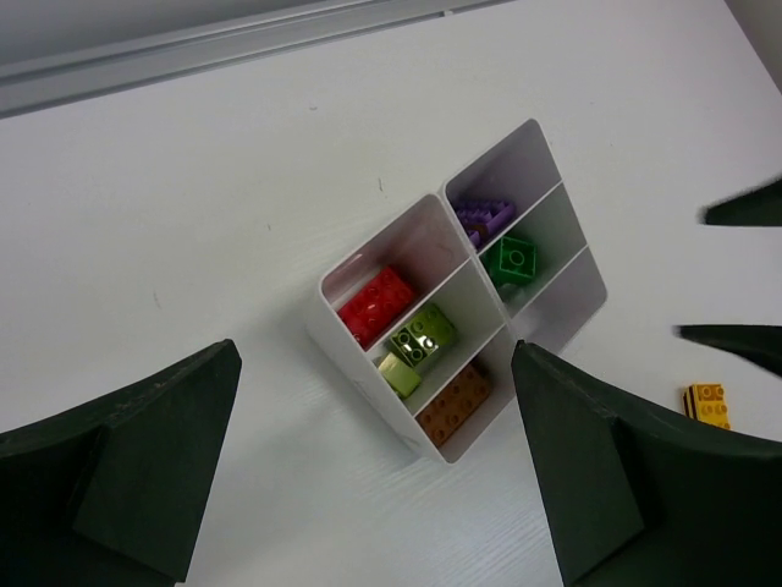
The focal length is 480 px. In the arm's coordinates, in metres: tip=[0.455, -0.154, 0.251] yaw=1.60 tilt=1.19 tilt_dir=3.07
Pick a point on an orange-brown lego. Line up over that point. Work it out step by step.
Orange-brown lego: pixel (446, 412)
Spot straight below the gripper: (314, 410)
Gap right in the picture ≈ 0.099 m
Gap up in the picture ≈ -0.003 m
Picture right, in the arm's axes = (cos(yaw), sin(yaw)) = (cos(1.60), sin(1.60)) = (-0.029, 1.000)
Picture up, in the arm's axes = (-sin(yaw), cos(yaw)) = (-1.000, -0.029)
Move = gap right × picture right + gap up × picture up = 0.099 × (-0.029, 1.000) + (-0.003) × (-1.000, -0.029) = (0.000, 0.099) m
New position = tip + move = (0.455, -0.154) + (0.000, 0.099) = (0.455, -0.055) m
Distance to move = √(0.000² + 0.099²) = 0.099 m
Already lined up (within 0.02 m)? 0.099 ≥ 0.02, so no
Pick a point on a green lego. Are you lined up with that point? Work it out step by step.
Green lego: pixel (511, 257)
Spot straight below the gripper: (314, 410)
Gap right in the picture ≈ 0.154 m
Gap up in the picture ≈ 0.122 m
Picture right, in the arm's axes = (cos(yaw), sin(yaw)) = (cos(1.60), sin(1.60)) = (-0.029, 1.000)
Picture up, in the arm's axes = (-sin(yaw), cos(yaw)) = (-1.000, -0.029)
Move = gap right × picture right + gap up × picture up = 0.154 × (-0.029, 1.000) + 0.122 × (-1.000, -0.029) = (-0.126, 0.150) m
New position = tip + move = (0.455, -0.154) + (-0.126, 0.150) = (0.329, -0.004) m
Distance to move = √((-0.126)² + 0.150²) = 0.196 m
Lined up (within 0.02 m)? 0.196 ≥ 0.02, so no
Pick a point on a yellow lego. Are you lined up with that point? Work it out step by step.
Yellow lego: pixel (704, 398)
Spot straight below the gripper: (314, 410)
Gap right in the picture ≈ 0.355 m
Gap up in the picture ≈ 0.011 m
Picture right, in the arm's axes = (cos(yaw), sin(yaw)) = (cos(1.60), sin(1.60)) = (-0.029, 1.000)
Picture up, in the arm's axes = (-sin(yaw), cos(yaw)) = (-1.000, -0.029)
Move = gap right × picture right + gap up × picture up = 0.355 × (-0.029, 1.000) + 0.011 × (-1.000, -0.029) = (-0.021, 0.355) m
New position = tip + move = (0.455, -0.154) + (-0.021, 0.355) = (0.434, 0.201) m
Distance to move = √((-0.021)² + 0.355²) = 0.356 m
Lined up (within 0.02 m)? 0.356 ≥ 0.02, so no
